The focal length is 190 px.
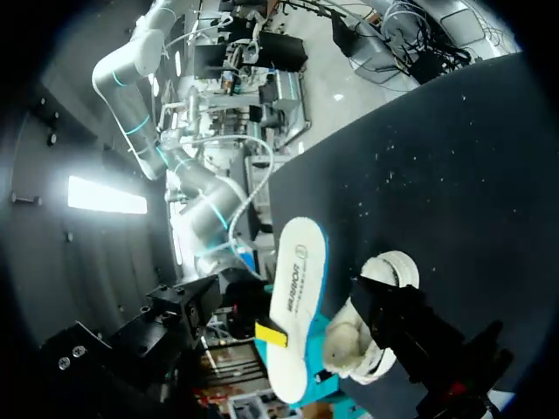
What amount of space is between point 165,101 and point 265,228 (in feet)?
15.123

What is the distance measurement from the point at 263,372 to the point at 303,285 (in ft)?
13.933

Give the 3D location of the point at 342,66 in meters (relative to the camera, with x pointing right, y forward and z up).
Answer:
(0.466, 1.074, 1.184)

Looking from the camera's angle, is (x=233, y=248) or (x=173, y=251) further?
(x=173, y=251)

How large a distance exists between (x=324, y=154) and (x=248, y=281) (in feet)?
0.914

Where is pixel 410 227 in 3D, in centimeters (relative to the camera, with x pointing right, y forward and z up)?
(16.0, 19.4, -1.6)

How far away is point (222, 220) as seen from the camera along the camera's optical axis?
1.200ft

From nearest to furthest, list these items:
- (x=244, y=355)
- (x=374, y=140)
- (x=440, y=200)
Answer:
(x=440, y=200) < (x=374, y=140) < (x=244, y=355)

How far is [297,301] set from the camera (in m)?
0.156

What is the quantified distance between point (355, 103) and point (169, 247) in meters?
5.593

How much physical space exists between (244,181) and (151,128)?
90.3 centimetres

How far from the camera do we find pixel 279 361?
0.559 ft

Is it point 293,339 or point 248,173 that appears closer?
point 293,339

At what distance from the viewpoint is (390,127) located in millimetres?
198

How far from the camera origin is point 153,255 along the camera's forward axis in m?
4.347

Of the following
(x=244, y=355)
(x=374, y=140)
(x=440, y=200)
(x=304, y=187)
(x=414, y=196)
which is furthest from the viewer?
(x=244, y=355)

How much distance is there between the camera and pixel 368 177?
0.257 m

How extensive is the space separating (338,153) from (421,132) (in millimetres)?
170

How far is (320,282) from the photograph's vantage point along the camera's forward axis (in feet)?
0.428

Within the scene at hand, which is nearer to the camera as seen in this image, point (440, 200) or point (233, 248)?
point (440, 200)

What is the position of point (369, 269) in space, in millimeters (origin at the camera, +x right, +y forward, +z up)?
(109, 212, -70)

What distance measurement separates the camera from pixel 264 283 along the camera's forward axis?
0.292 meters

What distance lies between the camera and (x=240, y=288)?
25.3cm
